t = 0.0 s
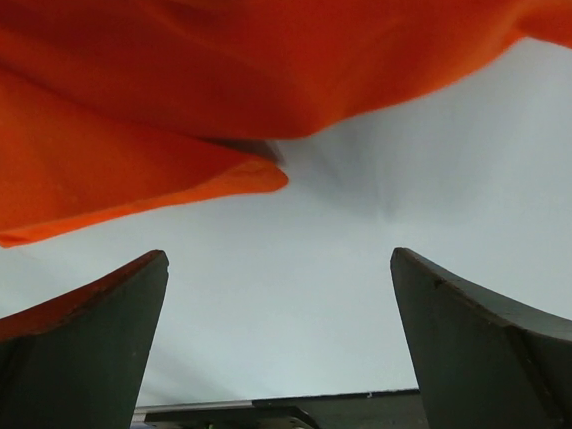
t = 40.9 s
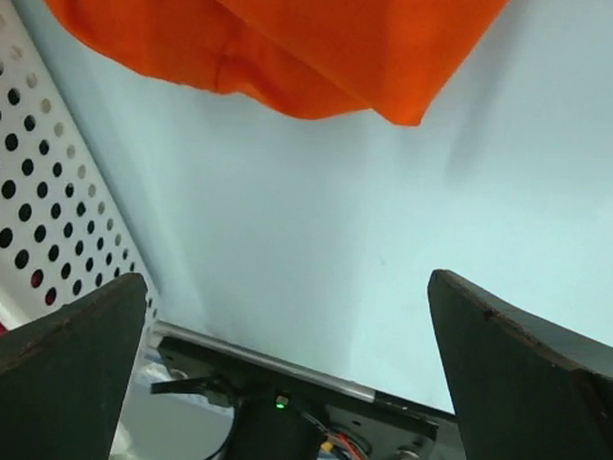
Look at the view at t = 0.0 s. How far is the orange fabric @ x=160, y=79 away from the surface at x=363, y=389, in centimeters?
28.8 centimetres.

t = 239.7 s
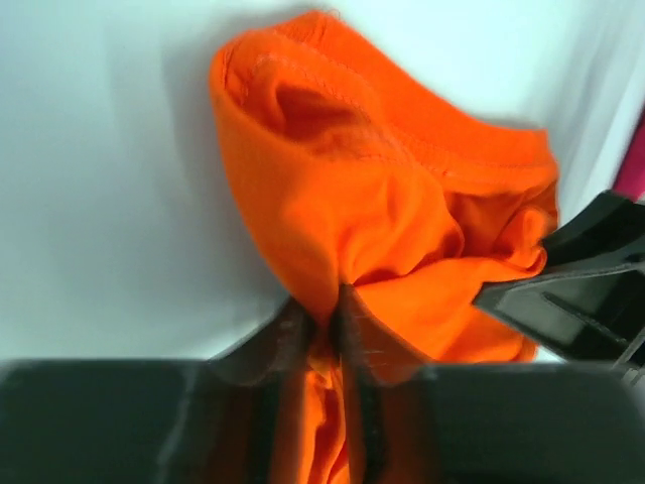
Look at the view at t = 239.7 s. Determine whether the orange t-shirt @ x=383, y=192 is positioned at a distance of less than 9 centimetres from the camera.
No.

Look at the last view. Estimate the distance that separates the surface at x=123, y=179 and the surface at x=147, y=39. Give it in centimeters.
3.1 centimetres.

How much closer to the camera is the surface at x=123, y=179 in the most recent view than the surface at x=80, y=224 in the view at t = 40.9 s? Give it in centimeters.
11.9 centimetres.

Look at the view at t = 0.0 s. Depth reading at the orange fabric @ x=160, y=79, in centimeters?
12.2 centimetres.

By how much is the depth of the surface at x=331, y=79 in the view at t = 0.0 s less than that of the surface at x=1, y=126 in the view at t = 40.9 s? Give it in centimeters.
5.2 centimetres.

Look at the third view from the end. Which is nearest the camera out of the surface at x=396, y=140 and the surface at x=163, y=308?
The surface at x=396, y=140.

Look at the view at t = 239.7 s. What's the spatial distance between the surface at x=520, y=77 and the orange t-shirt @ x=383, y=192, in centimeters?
12.7 centimetres.

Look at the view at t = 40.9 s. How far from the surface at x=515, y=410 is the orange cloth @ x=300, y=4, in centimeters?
10.4 centimetres.

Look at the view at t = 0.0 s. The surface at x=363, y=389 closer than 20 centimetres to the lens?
No.

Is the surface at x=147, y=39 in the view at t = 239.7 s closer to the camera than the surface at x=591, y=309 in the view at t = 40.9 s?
Yes.

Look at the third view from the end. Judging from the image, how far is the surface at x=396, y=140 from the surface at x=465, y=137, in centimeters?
2.2 centimetres.

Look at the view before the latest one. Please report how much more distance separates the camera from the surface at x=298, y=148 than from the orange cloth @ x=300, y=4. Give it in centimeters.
6.2 centimetres.

